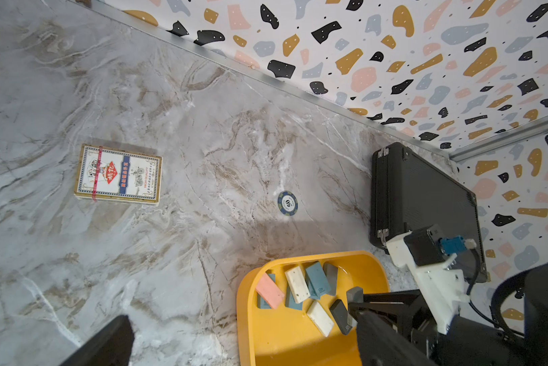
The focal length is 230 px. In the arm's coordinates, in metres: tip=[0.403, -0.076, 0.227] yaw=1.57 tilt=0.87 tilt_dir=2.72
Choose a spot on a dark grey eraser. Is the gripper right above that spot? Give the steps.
Dark grey eraser: pixel (330, 268)
Spot straight below the gripper: (170, 292)
Offset right in the image ≈ 0.251 m
Offset up in the image ≈ 0.025 m
Image right, in the arm's axes = (cos(yaw), sin(yaw)) = (cos(1.57), sin(1.57)) = (0.001, 1.000)
Image up, in the arm's axes = (-sin(yaw), cos(yaw)) = (-1.000, 0.001)
Move = offset right × image right + offset up × image up = 0.251 × (0.001, 1.000) + 0.025 × (-1.000, 0.001) = (-0.025, 0.251) m
Target = tip + move = (0.403, -0.076) + (-0.025, 0.251) = (0.378, 0.175) m
Distance to move = √((-0.025)² + 0.251²) = 0.252 m
Lined up (within 0.02 m)? 0.252 ≥ 0.02, so no
